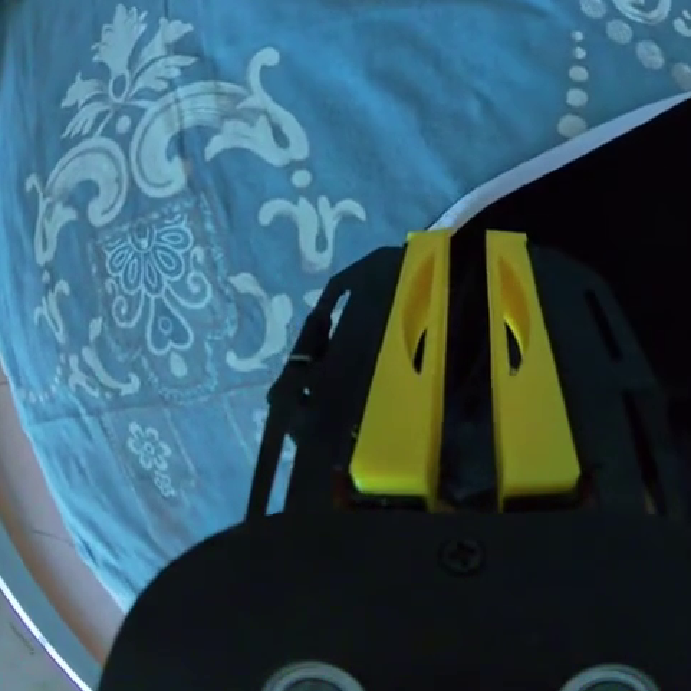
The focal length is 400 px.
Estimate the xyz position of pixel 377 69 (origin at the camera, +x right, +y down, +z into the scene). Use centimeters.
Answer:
(1.0, -15.3, 19.3)

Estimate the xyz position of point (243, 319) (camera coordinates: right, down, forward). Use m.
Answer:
(-0.061, -0.014, 0.245)

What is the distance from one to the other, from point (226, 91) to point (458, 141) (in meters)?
0.151

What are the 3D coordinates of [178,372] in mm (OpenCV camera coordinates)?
(-111, 21, 267)

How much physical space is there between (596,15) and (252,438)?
1.099 feet

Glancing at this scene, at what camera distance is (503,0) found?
0.162 metres

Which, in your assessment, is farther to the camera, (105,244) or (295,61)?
(105,244)

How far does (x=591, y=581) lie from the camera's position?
0.149ft

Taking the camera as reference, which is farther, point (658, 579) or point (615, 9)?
point (615, 9)

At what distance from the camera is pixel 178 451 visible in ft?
0.922

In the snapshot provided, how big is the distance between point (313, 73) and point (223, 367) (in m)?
0.183

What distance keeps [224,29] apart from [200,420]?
9.97 inches

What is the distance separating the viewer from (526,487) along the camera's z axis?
0.208ft

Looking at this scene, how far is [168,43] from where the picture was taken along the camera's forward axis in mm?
227

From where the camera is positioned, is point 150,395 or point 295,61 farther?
point 150,395

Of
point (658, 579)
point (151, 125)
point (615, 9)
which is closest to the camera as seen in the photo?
point (658, 579)

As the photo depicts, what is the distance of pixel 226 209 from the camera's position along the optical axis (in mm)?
235

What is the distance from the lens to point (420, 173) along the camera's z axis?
19.9cm

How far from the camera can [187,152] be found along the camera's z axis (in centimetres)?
23.6

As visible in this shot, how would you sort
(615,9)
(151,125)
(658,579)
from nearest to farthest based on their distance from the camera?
(658,579) < (615,9) < (151,125)

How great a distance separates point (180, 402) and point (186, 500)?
3.02 inches

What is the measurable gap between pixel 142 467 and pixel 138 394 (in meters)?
0.059

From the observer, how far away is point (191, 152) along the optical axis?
235 millimetres
